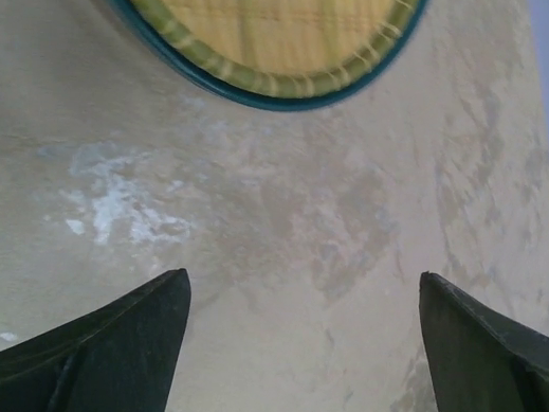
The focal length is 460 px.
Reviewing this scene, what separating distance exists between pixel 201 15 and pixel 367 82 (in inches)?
3.79

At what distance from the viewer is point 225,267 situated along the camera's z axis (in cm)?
25.7

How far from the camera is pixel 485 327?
0.090 metres

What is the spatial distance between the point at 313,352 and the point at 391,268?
0.288 ft

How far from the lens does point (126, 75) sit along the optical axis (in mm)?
200

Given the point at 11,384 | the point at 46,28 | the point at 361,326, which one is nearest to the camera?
the point at 11,384

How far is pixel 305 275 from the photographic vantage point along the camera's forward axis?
295mm

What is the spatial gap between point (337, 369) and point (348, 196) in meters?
0.136

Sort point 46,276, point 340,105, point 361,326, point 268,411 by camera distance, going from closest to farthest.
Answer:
1. point 46,276
2. point 340,105
3. point 268,411
4. point 361,326

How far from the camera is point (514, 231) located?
45.9cm

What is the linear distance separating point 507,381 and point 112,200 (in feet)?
0.592

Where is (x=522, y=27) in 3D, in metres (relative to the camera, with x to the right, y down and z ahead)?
(0.211, -0.153, 0.366)

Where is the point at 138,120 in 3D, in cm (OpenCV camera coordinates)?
(-5.9, -3.8, 20.9)

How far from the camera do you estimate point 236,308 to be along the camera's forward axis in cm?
26.9

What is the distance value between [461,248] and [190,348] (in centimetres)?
26.4

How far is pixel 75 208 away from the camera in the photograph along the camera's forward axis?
204 mm

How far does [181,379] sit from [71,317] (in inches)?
2.98

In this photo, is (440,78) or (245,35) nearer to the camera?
(245,35)

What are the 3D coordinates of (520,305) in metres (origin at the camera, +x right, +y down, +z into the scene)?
(0.300, 0.121, 0.523)

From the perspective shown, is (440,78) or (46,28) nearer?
(46,28)

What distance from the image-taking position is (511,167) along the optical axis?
41.8 centimetres

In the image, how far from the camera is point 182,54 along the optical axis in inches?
6.95

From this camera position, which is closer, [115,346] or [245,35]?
[115,346]
